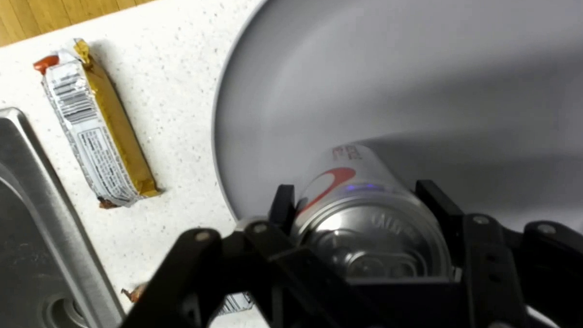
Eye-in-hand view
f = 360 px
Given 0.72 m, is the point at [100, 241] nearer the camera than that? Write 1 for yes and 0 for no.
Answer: 1
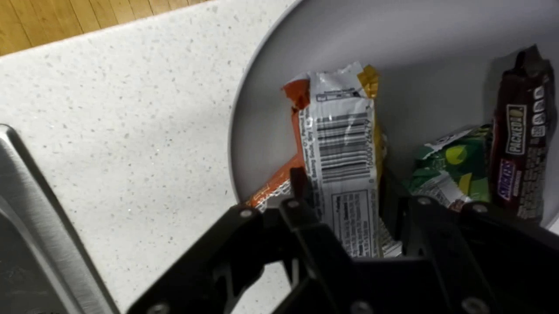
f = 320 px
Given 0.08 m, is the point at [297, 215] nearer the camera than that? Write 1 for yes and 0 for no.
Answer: 0
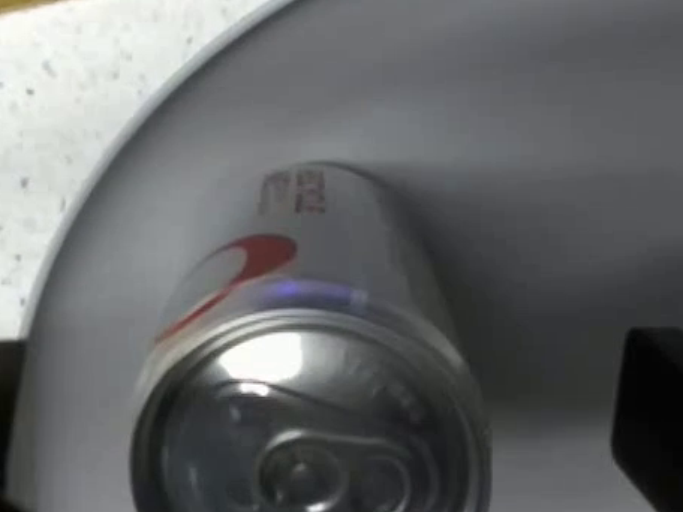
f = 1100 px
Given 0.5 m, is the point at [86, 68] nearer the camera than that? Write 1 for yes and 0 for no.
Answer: 1
